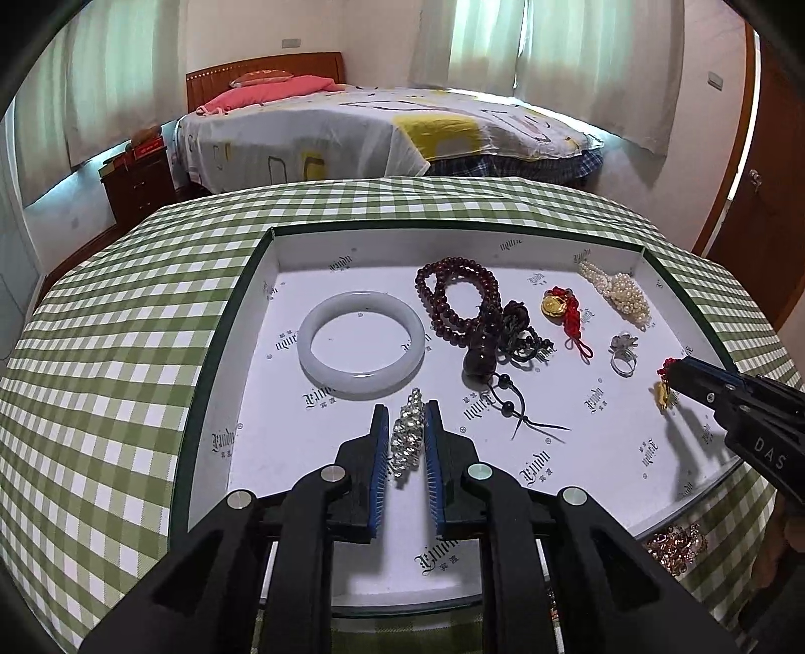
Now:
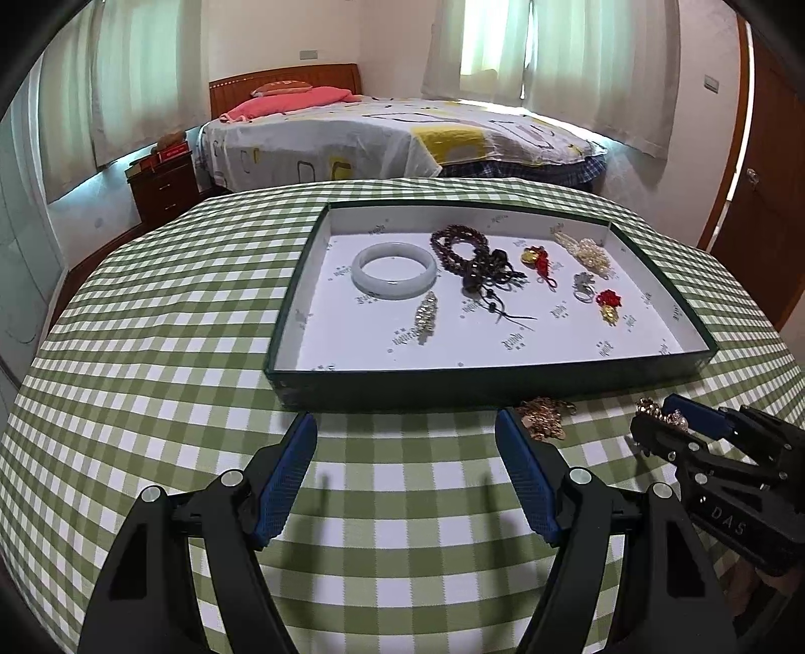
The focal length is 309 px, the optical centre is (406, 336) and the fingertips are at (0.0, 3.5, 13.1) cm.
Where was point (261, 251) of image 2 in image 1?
[191, 298]
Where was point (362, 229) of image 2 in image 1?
[321, 262]
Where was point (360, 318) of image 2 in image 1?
[310, 436]
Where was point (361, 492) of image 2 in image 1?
out of view
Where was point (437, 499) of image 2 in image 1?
out of view
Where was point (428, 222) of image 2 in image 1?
[413, 251]
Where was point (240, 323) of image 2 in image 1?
[157, 426]
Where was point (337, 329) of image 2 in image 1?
[276, 456]
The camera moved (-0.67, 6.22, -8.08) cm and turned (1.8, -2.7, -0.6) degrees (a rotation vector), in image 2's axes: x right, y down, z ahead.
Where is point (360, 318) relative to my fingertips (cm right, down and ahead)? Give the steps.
Match in image 1: (310, 436)
Lens distortion: small
Corrected for the turn = (310, 436) rotated by (-1.8, 2.7, 0.6) degrees = (324, 444)
Disparity in y = 444 - 318 = 126 px
Pixels from centre = 444 - 336 = 108 px
Depth = (focal length · move down - pixels from centre · move ahead) / disparity = (309 · 6.22 - 108 · (-8.08)) / 126 = (1921.98 - (-872.64)) / 126 = 2794.62 / 126 = 22.2 cm
Right of the camera = (x - centre x) · depth / focal length = (360 - 406) · 22.2 / 309 = -3.3 cm
Down from the camera = (y - centre y) · depth / focal length = (318 - 336) · 22.2 / 309 = -1.3 cm
From the fingertips = (right, down, depth) - fingertips = (-3.3, -1.3, 22.2) - (0.0, 3.5, 13.1) = (-3.3, -4.8, 9.1) cm
Between the fingers? no
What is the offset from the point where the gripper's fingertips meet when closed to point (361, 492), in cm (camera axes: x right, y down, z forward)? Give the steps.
Match in image 1: out of view, so can't triangulate
Estimated depth ≈ 13.2 cm
Right of the camera ≈ -2.1 cm
Down from the camera ≈ 7.4 cm
From the fingertips = (right, down, depth) - fingertips = (-2.1, 7.4, 13.2) - (0.0, 3.5, 13.1) = (-2.1, 3.9, 0.1) cm
Between the fingers? no
